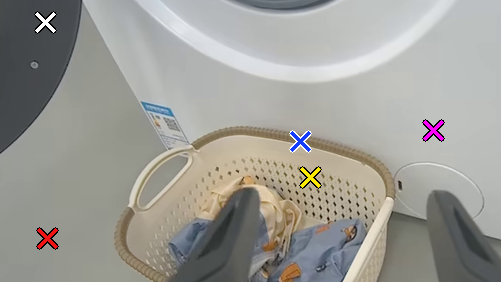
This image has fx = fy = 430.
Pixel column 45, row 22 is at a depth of nineteen inches.
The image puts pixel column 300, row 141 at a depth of twenty-one inches.
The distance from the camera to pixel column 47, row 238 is twenty-eight inches.
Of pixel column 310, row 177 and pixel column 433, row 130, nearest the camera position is pixel column 433, row 130.
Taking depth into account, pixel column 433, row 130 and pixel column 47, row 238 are twenty-three inches apart.
